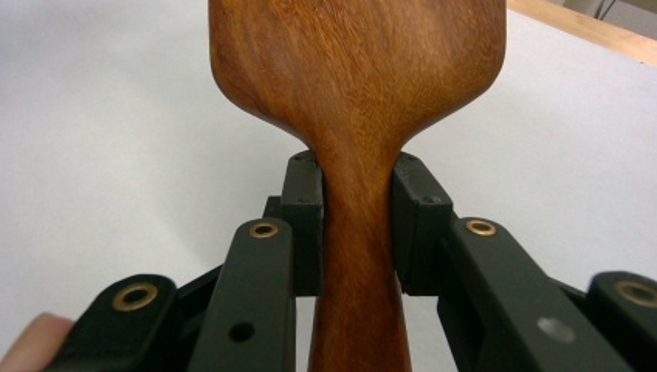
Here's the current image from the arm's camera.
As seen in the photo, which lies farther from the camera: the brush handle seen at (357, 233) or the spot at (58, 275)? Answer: the spot at (58, 275)
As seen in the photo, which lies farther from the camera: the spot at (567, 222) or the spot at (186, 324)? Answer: the spot at (567, 222)
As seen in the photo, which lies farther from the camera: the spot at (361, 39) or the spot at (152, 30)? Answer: the spot at (152, 30)
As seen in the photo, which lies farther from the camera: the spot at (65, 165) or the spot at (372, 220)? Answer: the spot at (65, 165)
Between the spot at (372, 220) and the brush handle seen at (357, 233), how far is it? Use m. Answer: 0.005 m
